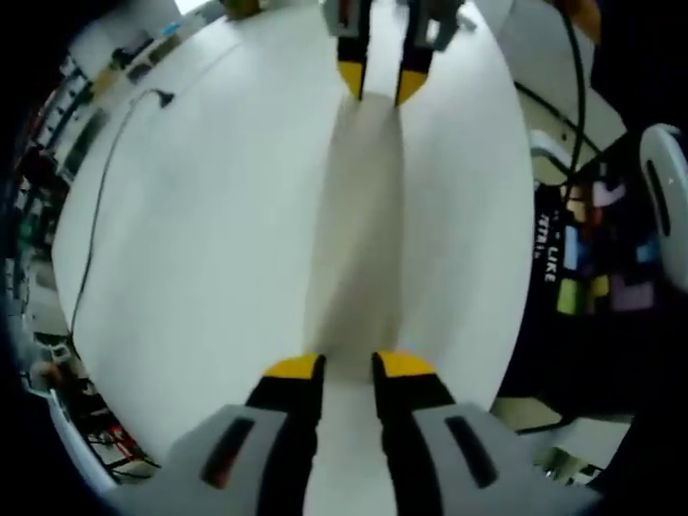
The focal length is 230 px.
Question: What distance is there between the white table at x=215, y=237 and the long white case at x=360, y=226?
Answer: 13.0 centimeters.

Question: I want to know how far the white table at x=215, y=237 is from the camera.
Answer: 17.5 centimeters.

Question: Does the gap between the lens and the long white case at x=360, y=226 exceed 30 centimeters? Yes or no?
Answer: No.

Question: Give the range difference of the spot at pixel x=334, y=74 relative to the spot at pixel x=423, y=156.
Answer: 3.8 centimeters.

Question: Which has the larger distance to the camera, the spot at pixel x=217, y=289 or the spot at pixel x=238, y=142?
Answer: The spot at pixel x=238, y=142.

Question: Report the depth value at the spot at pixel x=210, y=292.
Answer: 16.3 centimeters.

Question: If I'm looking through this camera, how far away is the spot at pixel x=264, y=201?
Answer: 18.0 centimeters.

